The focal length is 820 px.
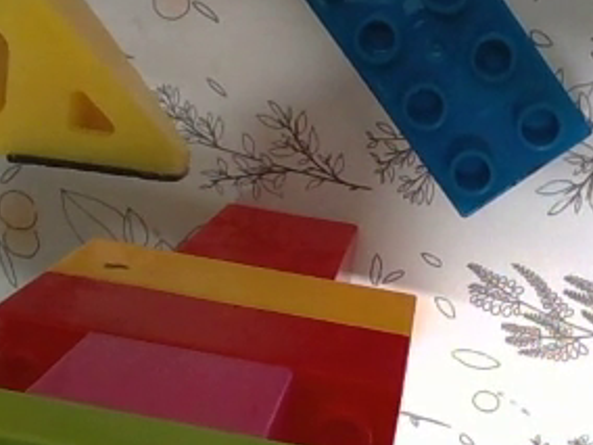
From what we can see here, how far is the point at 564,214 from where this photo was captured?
179 mm

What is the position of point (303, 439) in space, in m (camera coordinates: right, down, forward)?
(0.001, 0.033, 0.124)

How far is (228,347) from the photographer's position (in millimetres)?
127

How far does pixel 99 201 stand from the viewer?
0.676ft

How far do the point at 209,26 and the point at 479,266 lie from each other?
0.271ft

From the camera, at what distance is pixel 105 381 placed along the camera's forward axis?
11.7 cm

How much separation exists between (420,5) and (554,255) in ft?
0.217

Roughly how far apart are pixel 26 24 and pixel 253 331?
58 millimetres

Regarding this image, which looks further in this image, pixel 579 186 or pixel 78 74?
pixel 579 186

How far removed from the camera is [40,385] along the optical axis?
11.7 cm

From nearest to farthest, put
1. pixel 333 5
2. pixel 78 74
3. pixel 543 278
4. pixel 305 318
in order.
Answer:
pixel 78 74
pixel 305 318
pixel 333 5
pixel 543 278

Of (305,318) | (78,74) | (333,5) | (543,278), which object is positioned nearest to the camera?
(78,74)

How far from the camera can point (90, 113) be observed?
0.108m

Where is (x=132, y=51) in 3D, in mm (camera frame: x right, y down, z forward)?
(-38, -40, 194)

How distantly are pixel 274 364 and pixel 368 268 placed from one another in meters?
0.074

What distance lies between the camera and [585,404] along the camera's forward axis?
189mm

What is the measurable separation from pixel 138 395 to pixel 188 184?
92 mm

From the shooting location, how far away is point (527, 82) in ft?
0.510

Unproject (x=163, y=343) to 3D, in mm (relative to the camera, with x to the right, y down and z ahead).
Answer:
(-20, 18, 127)

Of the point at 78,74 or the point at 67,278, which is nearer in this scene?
the point at 78,74

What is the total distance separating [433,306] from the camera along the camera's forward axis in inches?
7.58

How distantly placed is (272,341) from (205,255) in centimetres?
3.9

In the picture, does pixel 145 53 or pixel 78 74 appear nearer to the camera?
pixel 78 74
